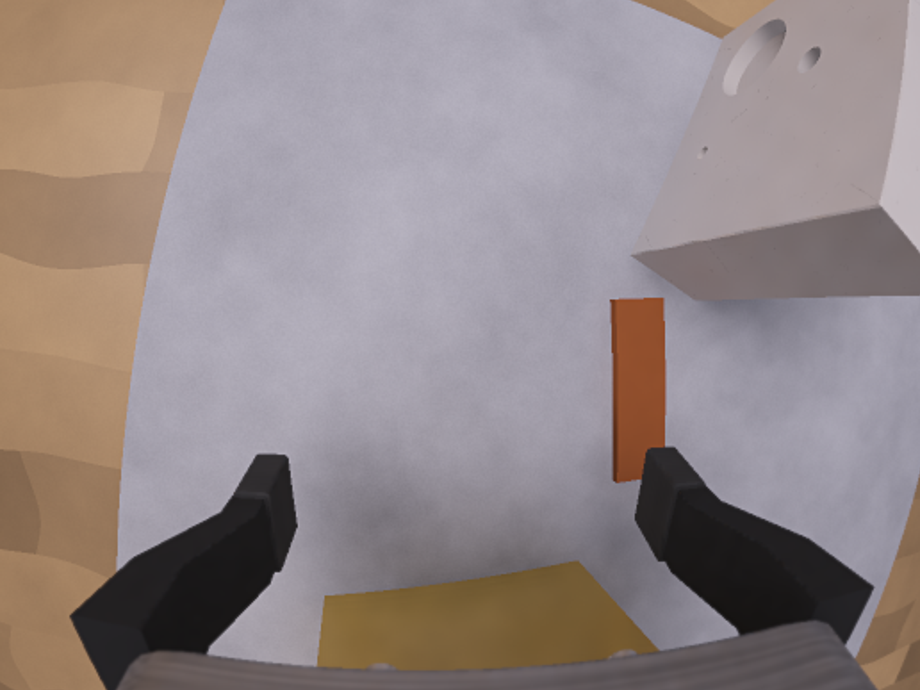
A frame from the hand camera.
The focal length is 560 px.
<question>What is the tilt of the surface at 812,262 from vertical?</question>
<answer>About 0 deg.</answer>
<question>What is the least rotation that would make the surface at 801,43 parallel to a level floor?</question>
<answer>About 90 deg.</answer>
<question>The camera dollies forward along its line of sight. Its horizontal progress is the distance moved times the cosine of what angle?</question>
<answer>About 80 deg.</answer>
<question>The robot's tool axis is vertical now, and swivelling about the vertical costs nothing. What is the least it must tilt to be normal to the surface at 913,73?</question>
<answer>About 2 deg.</answer>
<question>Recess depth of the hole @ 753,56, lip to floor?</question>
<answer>About 0.3 inches.</answer>
